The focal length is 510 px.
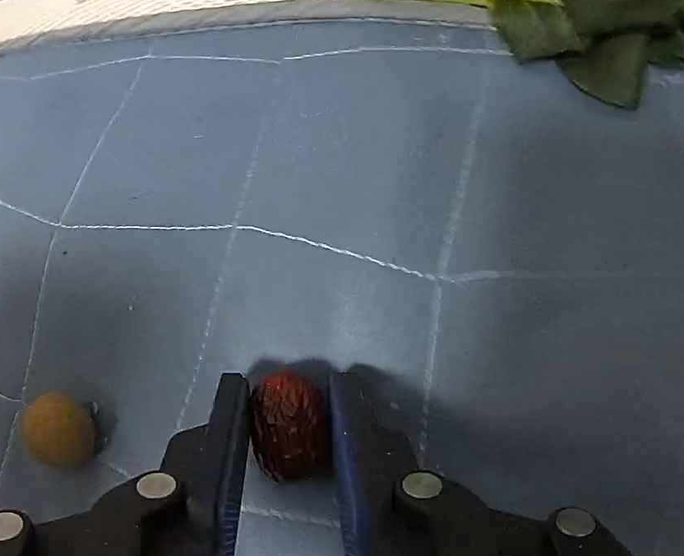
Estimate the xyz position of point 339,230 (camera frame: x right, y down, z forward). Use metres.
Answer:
(-0.001, -0.013, 0.136)

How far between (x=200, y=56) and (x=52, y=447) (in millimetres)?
145

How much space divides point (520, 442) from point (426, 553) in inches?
1.85

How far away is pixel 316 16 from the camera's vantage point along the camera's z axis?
16.6cm

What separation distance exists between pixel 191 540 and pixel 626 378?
9.9 centimetres

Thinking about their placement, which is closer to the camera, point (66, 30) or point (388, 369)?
point (388, 369)

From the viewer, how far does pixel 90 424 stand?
0.413 ft

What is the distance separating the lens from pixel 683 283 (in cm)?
10.7

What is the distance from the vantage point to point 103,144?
168mm

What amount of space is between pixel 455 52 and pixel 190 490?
0.143m

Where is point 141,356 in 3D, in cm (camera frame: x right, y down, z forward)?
(-5.7, 2.3, 13.7)

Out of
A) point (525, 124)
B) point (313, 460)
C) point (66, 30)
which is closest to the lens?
point (313, 460)

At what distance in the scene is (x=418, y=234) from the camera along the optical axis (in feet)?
0.429

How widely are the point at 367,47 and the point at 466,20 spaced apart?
0.035 m

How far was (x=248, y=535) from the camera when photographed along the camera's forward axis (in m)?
0.114

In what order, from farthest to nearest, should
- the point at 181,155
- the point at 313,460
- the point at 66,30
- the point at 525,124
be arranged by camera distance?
the point at 66,30 > the point at 181,155 > the point at 525,124 > the point at 313,460

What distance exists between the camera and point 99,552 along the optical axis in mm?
59

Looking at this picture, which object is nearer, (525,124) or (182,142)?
(525,124)

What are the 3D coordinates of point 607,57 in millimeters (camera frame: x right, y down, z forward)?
(80, -63, 124)

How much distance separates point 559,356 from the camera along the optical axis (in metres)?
0.112

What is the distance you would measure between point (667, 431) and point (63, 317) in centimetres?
17.7

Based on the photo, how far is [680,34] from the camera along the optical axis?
0.117 metres

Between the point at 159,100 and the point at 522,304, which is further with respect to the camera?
the point at 159,100
